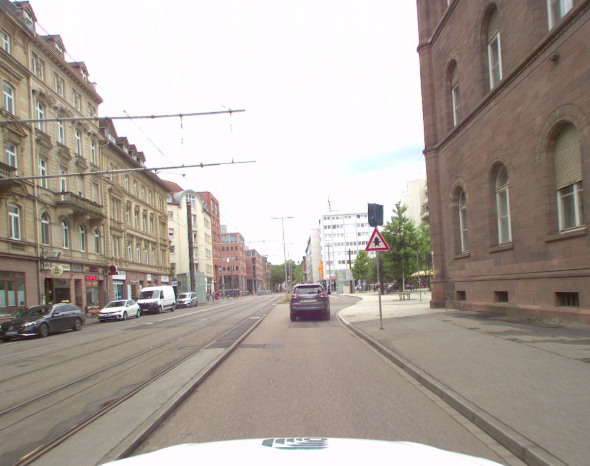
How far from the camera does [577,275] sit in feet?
31.6

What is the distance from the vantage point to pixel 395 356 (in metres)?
7.90

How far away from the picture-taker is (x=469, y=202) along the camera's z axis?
15704mm

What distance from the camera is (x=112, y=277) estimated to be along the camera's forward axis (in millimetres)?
36191

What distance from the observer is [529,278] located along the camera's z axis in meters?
11.6

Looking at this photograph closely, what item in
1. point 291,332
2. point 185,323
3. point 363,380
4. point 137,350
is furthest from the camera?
point 185,323

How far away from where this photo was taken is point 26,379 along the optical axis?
716 centimetres

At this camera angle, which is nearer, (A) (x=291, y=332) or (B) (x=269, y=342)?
(B) (x=269, y=342)

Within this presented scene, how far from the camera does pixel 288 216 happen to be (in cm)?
4165

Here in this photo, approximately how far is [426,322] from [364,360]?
516cm

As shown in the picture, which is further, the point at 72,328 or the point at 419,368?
the point at 72,328

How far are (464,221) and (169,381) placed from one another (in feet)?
48.3

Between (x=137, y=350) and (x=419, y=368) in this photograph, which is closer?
(x=419, y=368)

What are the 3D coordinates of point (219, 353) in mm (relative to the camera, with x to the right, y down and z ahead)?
(-1727, 2702, 8844)

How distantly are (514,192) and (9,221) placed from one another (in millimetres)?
26450

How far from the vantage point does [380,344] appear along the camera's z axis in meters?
9.54

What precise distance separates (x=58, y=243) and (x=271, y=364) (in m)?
26.6

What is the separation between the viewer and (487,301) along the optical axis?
46.2 feet

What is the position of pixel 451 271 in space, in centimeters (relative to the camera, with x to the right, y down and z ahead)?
(674, 170, 1747)

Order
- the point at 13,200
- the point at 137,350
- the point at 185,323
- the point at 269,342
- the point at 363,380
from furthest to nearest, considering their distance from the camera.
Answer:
the point at 13,200 > the point at 185,323 > the point at 269,342 > the point at 137,350 > the point at 363,380

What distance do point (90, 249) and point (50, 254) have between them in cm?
707

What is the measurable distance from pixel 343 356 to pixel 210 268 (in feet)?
240

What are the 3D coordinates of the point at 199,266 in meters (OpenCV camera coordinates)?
(-17.54, 6.25, 73.23)
